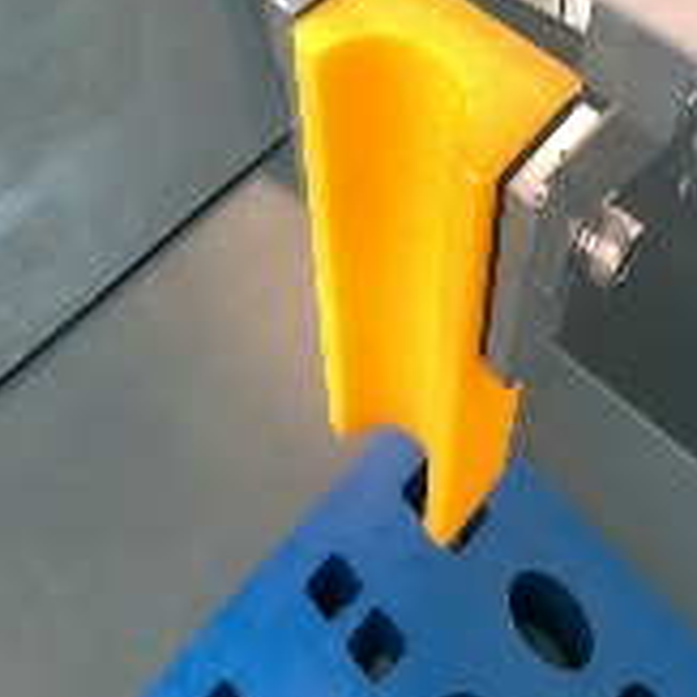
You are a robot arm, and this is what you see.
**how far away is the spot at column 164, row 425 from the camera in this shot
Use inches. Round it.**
Roughly 18 inches

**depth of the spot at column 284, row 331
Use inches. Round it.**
Roughly 19 inches

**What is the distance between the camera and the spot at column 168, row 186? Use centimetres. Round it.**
Roughly 54 centimetres

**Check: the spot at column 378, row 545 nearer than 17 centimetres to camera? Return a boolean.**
False

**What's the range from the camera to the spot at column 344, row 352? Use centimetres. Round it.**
Roughly 17 centimetres

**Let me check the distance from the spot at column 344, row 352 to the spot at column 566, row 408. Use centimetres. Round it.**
Roughly 30 centimetres

